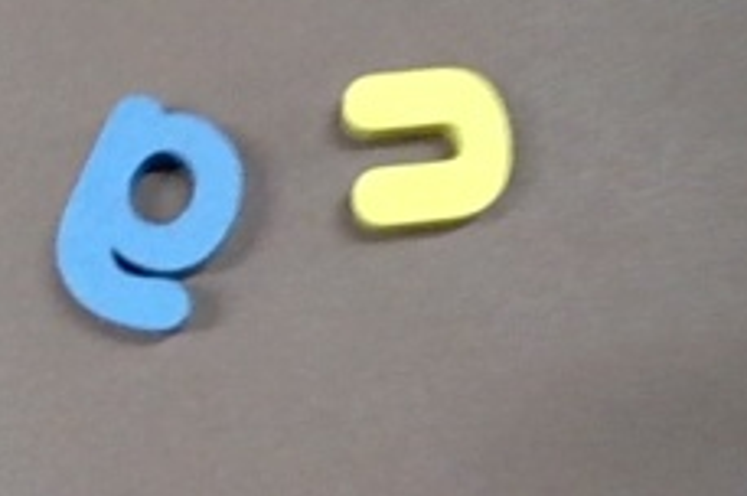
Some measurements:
### Which side of the image would the blue small letter at [141, 213] move toward on its way to the yellow small letter at [484, 141], the left or the right?
Right

### The gripper's maximum opening is 60 millimeters. Is the blue small letter at [141, 213] narrow enough to go between the fingers?
Yes

